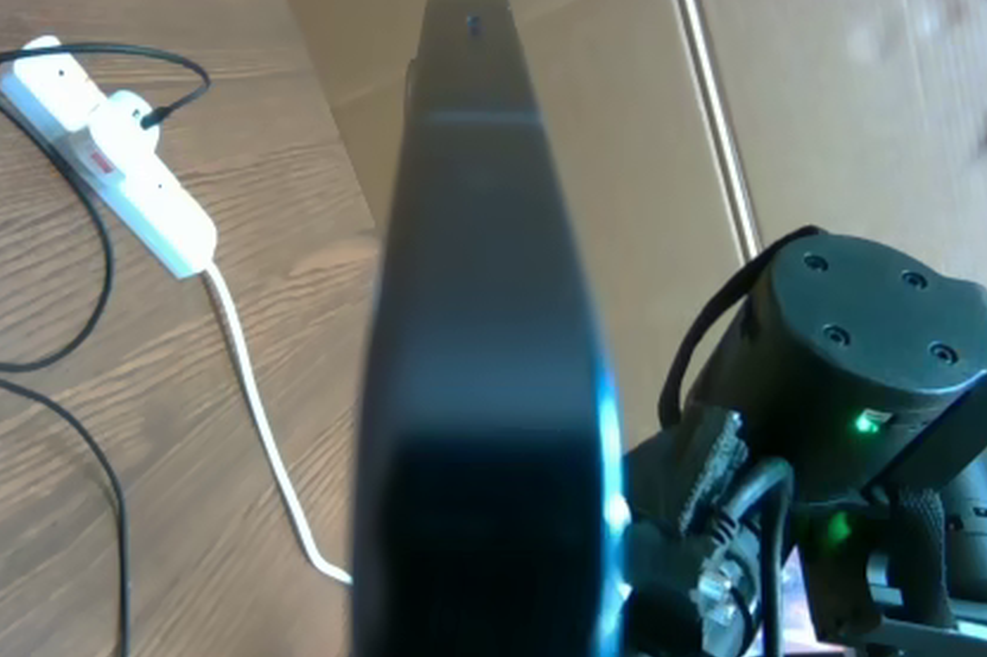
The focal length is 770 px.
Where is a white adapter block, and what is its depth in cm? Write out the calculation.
Position in the image: (81, 119)
Edge pixels: (34, 58), (215, 246)
Apparent size = √((215 − 34)² + (246 − 58)²) = 261 px
Physical size ≈ 19.3 cm
Depth = focal length × physical size / apparent size = 770 × 19.3 / 261 = 56.9 cm
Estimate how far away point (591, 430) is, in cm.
4.7
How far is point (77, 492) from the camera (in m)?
0.522
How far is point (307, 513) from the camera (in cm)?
74.7
